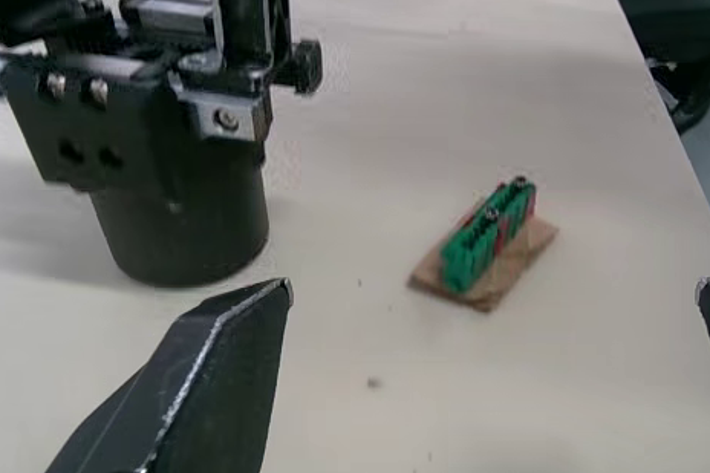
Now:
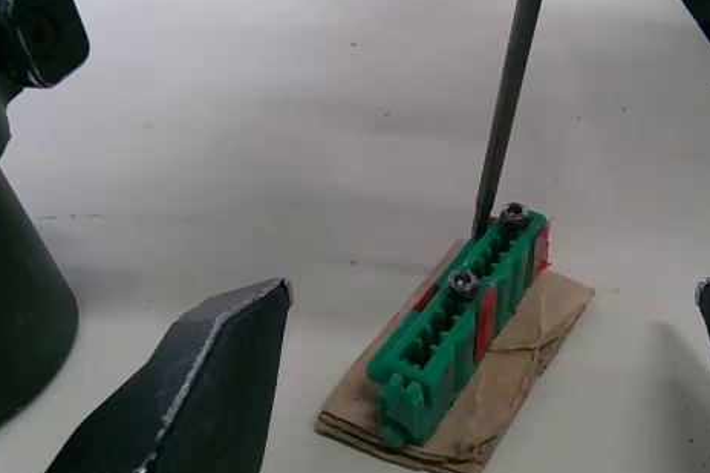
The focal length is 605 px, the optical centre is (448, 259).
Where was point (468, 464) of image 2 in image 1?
[488, 303]
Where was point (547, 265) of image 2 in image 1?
[533, 212]
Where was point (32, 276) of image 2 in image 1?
[258, 197]
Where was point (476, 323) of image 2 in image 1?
[497, 235]
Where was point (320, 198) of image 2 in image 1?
[397, 172]
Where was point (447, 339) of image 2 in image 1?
[481, 239]
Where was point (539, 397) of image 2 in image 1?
[526, 278]
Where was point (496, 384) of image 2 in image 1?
[504, 270]
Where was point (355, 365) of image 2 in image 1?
[427, 257]
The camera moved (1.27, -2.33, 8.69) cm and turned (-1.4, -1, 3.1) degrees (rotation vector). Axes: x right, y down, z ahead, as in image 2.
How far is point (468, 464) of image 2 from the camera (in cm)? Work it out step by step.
Same point in image 1: (488, 303)
Lens distortion: small
Without the rotation = (488, 303) rotated by (1.4, 1, -3.1) degrees = (500, 286)
Disparity in y = 286 - 464 = -178 px
Pixels from centre = 286 - 259 = 27 px
Depth = (focal length * move down - pixels from centre * move ahead) / disparity = (605 * (-2.33) - 27 * 8.69) / (-178) = (-1409.65 - 234.63) / (-178) = -1644.28 / (-178) = 9.2 cm
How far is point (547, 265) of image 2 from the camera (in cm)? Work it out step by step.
Same point in image 1: (533, 212)
Lens distortion: small
Without the rotation = (533, 212) rotated by (1.4, 1, -3.1) degrees = (541, 192)
Disparity in y = 192 - 265 = -73 px
Pixels from centre = 192 - 259 = -67 px
Depth = (focal length * move down - pixels from centre * move ahead) / disparity = (605 * (-2.33) - (-67) * 8.69) / (-73) = (-1409.65 - (-582.23)) / (-73) = -827.42 / (-73) = 11.3 cm
